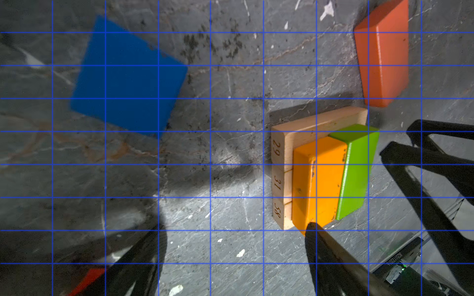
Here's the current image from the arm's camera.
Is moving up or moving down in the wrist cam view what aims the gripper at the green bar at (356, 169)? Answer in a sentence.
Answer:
To face the green bar at (356, 169) head-on, the arm should shift in its camera frame up.
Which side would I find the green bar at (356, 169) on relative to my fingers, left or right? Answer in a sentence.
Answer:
To center on the green bar at (356, 169), the arm must translate right.
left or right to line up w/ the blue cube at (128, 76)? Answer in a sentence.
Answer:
To center on the blue cube at (128, 76), the arm must translate left.
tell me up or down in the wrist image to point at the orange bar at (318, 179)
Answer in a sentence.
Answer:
Aiming the end effector at the orange bar at (318, 179) requires, in the camera image, a move up.
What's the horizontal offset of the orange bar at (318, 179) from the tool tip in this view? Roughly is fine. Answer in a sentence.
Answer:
With respect to the gripper tips, the lateral displacement of the orange bar at (318, 179) is 5 centimetres to the right.
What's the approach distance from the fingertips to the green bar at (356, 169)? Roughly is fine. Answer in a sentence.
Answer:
Projected onto the approach axis, the distance from the fingertips to the green bar at (356, 169) comes to 3 centimetres.
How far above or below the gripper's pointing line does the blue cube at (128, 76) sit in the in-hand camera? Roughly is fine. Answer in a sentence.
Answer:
The TCP, moving up or down in the tool frame to center on the blue cube at (128, 76), needs to go 8 centimetres up.
